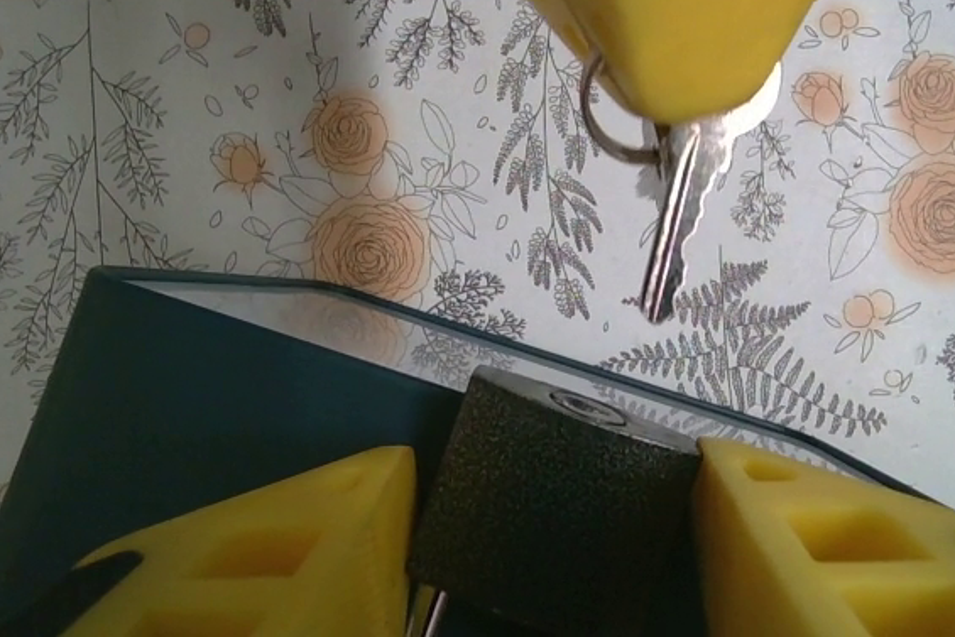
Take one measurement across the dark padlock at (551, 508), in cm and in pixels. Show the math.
True size ≈ 3.1 cm
Edge pixels: (439, 468), (670, 551)
Size in the image = √((670 - 439)² + (551 - 468)²) = 245 px
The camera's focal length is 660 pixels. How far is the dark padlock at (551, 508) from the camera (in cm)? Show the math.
Depth = focal length × true size / size in the image = 660 × 3.1 / 245 = 8.4 cm
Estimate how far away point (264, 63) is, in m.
0.23
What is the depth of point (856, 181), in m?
0.22
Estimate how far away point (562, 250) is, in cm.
22.1
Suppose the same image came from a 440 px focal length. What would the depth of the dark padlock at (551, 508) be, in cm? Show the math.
Depth = focal length × true size / size in the image = 440 × 3.1 / 245 = 5.6 cm
